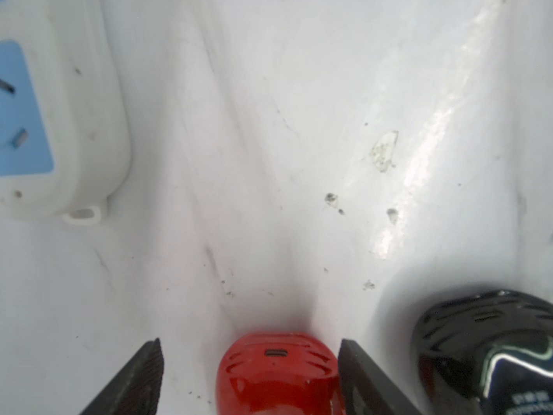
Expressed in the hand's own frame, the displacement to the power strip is 6.5 centimetres left, 9.4 centimetres up and 2.0 centimetres forward.
